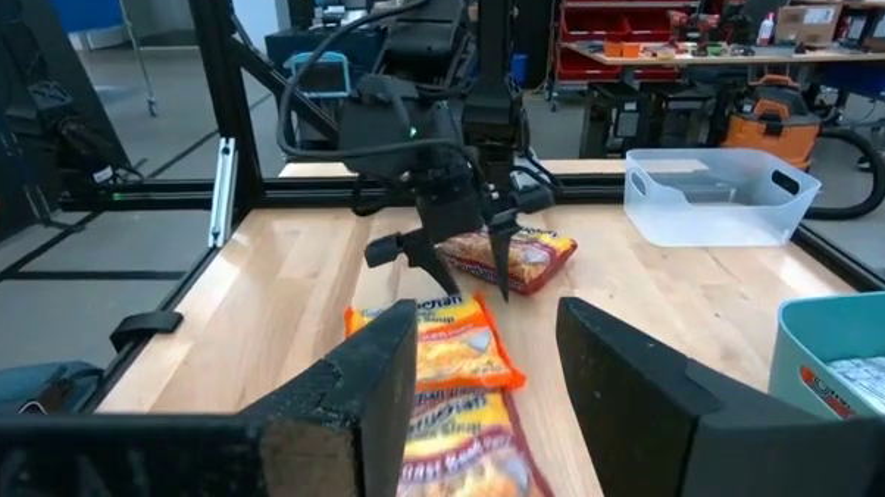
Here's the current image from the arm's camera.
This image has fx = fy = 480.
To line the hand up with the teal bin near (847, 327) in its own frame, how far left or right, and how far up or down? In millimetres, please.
297 mm right; 135 mm down
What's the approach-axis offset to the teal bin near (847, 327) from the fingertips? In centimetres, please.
Roughly 21.5 cm
